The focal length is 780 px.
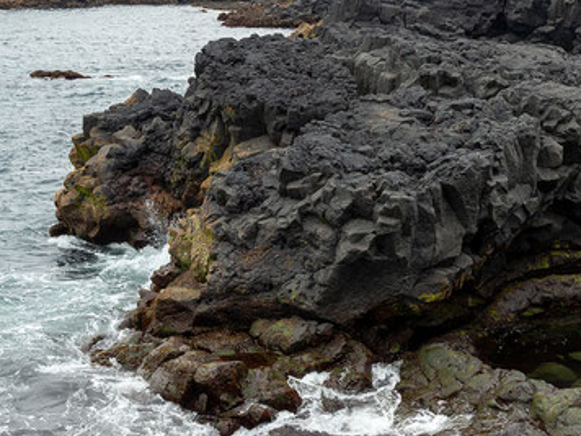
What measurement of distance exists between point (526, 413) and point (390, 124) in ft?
41.0

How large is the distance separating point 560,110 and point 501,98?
2.34 metres

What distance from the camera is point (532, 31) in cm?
7278

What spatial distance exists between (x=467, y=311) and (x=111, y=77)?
2213 inches

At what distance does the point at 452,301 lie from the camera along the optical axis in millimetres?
26666

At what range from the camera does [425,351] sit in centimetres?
2473

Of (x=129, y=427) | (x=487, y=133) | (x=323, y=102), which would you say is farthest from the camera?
(x=323, y=102)

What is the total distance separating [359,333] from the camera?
2504 cm

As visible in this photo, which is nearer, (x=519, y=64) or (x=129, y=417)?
(x=129, y=417)

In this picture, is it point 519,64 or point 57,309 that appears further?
point 519,64

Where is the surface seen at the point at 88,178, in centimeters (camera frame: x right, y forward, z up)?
(-945, 3602, 184)

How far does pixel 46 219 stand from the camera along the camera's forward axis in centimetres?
3899

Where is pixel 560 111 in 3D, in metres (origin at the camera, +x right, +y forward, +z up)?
(10.16, 30.33, 4.02)

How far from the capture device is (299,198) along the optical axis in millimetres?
26756

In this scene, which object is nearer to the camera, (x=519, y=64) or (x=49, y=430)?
(x=49, y=430)

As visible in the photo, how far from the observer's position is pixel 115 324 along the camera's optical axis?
2810 centimetres

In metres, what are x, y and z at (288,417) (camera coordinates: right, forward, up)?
(-0.08, 21.92, -5.53)

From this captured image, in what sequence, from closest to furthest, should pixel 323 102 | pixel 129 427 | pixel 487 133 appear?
1. pixel 129 427
2. pixel 487 133
3. pixel 323 102

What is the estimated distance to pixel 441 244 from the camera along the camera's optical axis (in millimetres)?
25061

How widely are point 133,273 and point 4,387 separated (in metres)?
9.35

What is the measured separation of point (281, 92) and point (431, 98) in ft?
20.8

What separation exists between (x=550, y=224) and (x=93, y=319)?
17.3 m

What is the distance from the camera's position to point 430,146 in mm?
27338
